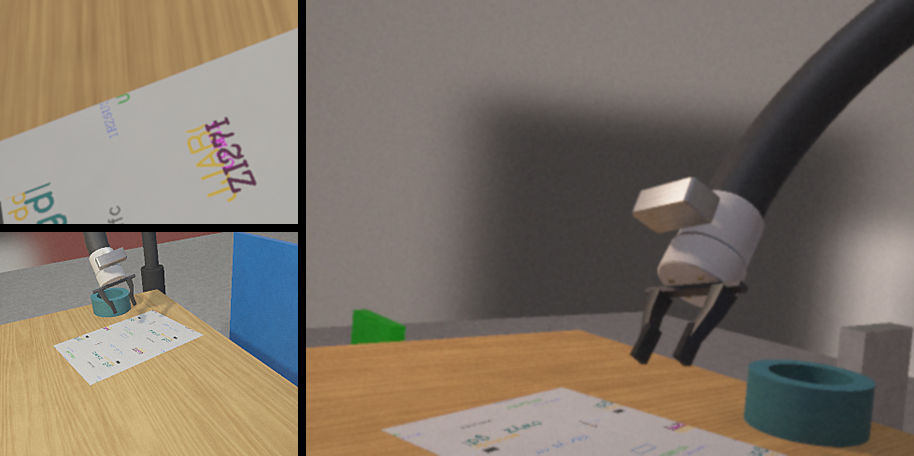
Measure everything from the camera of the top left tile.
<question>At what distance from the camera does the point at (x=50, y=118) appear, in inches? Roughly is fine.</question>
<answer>9in</answer>
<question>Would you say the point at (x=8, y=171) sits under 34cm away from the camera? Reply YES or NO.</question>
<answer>YES</answer>
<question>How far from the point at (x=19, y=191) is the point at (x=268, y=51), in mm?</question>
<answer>123mm</answer>
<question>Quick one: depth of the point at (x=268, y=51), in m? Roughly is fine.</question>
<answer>0.22m</answer>
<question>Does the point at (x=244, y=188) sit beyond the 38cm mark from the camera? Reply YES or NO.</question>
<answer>NO</answer>
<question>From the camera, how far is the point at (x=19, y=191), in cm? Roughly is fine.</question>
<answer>21cm</answer>
